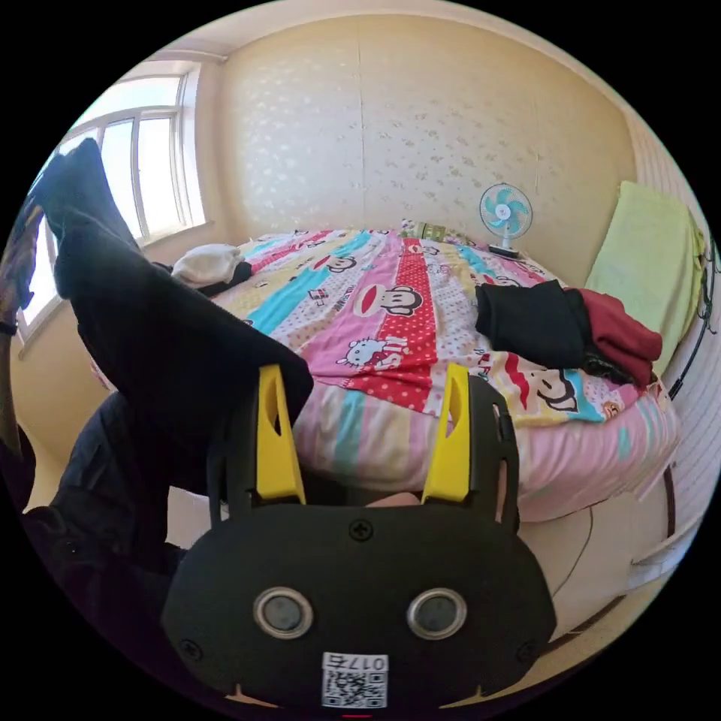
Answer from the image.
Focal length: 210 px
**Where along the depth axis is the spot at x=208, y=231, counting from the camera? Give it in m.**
1.49 m

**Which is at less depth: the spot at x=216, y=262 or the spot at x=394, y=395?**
The spot at x=394, y=395

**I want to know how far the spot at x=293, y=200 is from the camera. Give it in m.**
1.50 m

